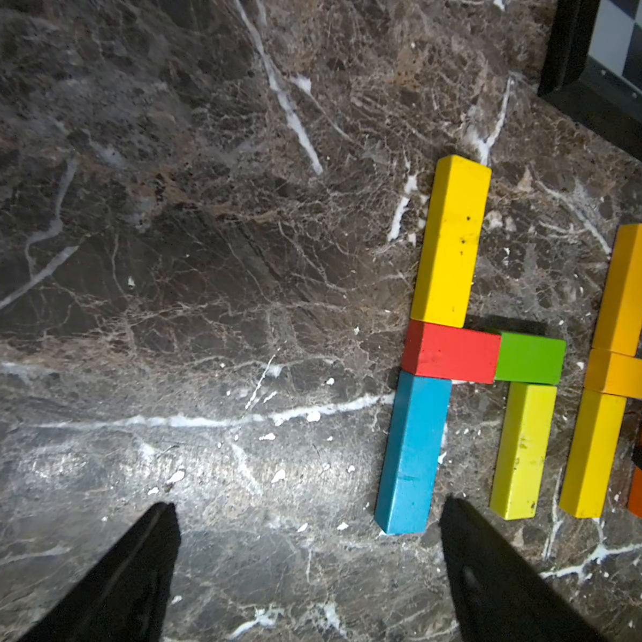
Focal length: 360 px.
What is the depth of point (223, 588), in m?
0.195
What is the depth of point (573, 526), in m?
0.293
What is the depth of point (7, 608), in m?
0.161
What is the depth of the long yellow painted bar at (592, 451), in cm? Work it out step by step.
Real span ≈ 9.0 cm
Edges: (578, 517), (605, 394)
Span in pixels = sqrt((605 - 578)^2 + (517 - 394)^2) = 126 px
Distance = focal length * real span / span in pixels = 360 * 9.0 / 126 = 25.7 cm
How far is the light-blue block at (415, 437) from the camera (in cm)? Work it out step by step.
Real span ≈ 8.8 cm
Edges: (398, 534), (426, 378)
Span in pixels = sqrt((426 - 398)^2 + (534 - 378)^2) = 158 px
Distance = focal length * real span / span in pixels = 360 * 8.8 / 158 = 20.1 cm
